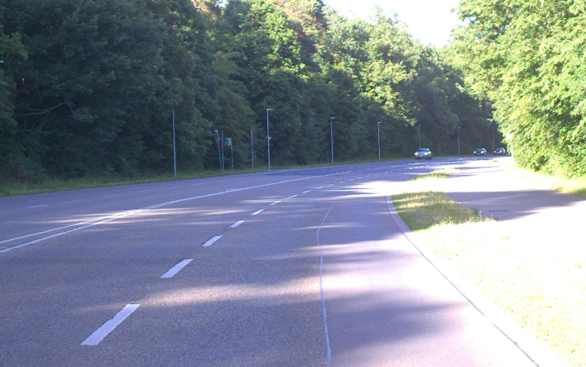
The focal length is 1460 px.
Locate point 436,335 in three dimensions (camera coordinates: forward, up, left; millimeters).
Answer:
(12046, -1245, -1180)

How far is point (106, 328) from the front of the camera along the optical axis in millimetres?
12248

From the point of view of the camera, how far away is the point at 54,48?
69369mm

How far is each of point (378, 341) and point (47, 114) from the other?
66.1 meters

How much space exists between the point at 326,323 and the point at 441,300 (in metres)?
2.43

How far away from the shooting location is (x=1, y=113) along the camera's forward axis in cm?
5872

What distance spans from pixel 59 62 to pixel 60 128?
3.34m

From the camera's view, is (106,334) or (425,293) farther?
(425,293)

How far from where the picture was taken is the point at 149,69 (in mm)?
78587

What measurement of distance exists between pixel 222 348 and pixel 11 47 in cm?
5598

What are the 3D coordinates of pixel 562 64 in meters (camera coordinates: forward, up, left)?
(50.67, 4.10, -9.38)

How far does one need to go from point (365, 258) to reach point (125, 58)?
51.9 m

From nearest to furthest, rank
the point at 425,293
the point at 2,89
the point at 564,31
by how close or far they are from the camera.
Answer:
1. the point at 425,293
2. the point at 564,31
3. the point at 2,89

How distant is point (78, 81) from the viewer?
2770 inches

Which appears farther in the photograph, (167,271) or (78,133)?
(78,133)

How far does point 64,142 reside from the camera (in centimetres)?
7541

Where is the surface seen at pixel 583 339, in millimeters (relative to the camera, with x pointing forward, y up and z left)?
(11741, -1242, -2339)

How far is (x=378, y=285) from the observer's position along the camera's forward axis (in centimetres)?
1627

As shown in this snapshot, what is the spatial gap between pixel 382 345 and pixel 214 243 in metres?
12.2

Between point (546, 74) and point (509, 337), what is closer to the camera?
point (509, 337)

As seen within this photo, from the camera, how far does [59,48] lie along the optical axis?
228ft

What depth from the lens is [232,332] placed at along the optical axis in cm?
1209

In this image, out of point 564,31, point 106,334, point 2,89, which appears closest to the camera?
point 106,334
